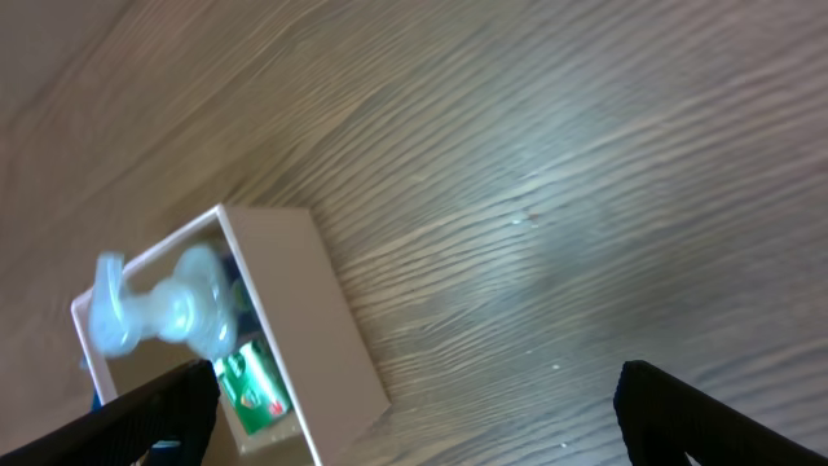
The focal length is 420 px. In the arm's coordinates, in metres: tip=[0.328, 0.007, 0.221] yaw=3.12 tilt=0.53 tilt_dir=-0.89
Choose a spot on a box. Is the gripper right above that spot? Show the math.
Box: at (272, 240)
Spot straight below the gripper: (522, 270)
Gap right in the image ≈ -0.176 m
Gap up in the image ≈ 0.021 m
Image right, in the arm's axes = (cos(yaw), sin(yaw)) = (cos(3.12), sin(3.12)) = (-1.000, 0.022)
Image up, in the arm's axes = (-sin(yaw), cos(yaw)) = (-0.022, -1.000)
Move = gap right * image right + gap up * image up = -0.176 * (-1.000, 0.022) + 0.021 * (-0.022, -1.000) = (0.176, -0.025) m
New position = tip + move = (0.328, 0.007) + (0.176, -0.025) = (0.504, -0.018) m
Distance to move = sqrt(0.176^2 + (-0.025)^2) = 0.178 m
Lined up (within 0.02 m)? 0.178 >= 0.02, so no
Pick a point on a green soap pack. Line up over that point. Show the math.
Green soap pack: at (249, 376)
Spot straight below the gripper: (522, 270)
Gap right in the image ≈ -0.237 m
Gap up in the image ≈ -0.106 m
Image right, in the arm's axes = (cos(yaw), sin(yaw)) = (cos(3.12), sin(3.12)) = (-1.000, 0.022)
Image up, in the arm's axes = (-sin(yaw), cos(yaw)) = (-0.022, -1.000)
Move = gap right * image right + gap up * image up = -0.237 * (-1.000, 0.022) + (-0.106) * (-0.022, -1.000) = (0.239, 0.101) m
New position = tip + move = (0.328, 0.007) + (0.239, 0.101) = (0.567, 0.108) m
Distance to move = sqrt(0.239^2 + 0.101^2) = 0.259 m
Lined up before the move (within 0.02 m)? 0.259 >= 0.02, so no
